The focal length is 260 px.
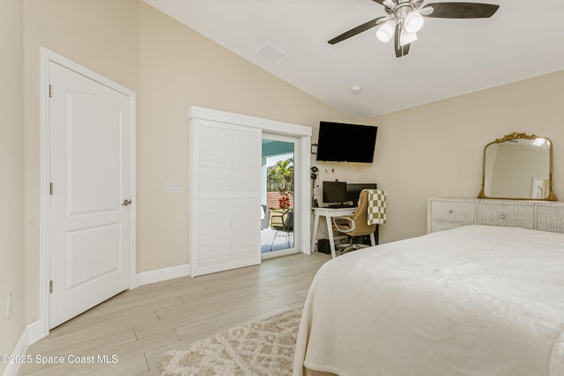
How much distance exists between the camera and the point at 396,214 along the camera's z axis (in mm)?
4473

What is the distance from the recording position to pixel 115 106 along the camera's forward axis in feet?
8.54

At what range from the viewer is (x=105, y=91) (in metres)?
2.49

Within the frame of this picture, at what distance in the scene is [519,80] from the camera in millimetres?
3205

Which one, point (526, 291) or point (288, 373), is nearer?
point (526, 291)

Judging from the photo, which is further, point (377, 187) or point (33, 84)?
point (377, 187)

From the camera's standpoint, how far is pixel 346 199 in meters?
4.61

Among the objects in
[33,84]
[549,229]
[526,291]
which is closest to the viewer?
[526,291]

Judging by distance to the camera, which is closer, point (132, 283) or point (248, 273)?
point (132, 283)

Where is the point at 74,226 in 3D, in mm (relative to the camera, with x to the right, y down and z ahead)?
(-1719, 321, 2193)

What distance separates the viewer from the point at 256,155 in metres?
3.72

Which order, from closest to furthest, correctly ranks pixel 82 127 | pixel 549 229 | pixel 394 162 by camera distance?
pixel 82 127 < pixel 549 229 < pixel 394 162

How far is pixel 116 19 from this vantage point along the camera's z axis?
2.66 meters

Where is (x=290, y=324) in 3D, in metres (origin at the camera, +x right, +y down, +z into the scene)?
(0.06, 1.05, 2.03)

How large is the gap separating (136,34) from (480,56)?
3821mm

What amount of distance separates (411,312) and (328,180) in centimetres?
376

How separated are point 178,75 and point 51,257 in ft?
7.47

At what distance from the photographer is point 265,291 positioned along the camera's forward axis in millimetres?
2729

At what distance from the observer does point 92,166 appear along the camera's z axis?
2.36 metres

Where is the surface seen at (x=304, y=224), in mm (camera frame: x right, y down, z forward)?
(365, 587, 4305)

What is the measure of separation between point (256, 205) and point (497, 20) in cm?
323

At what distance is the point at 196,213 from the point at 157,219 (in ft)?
1.41

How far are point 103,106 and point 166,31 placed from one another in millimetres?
1302
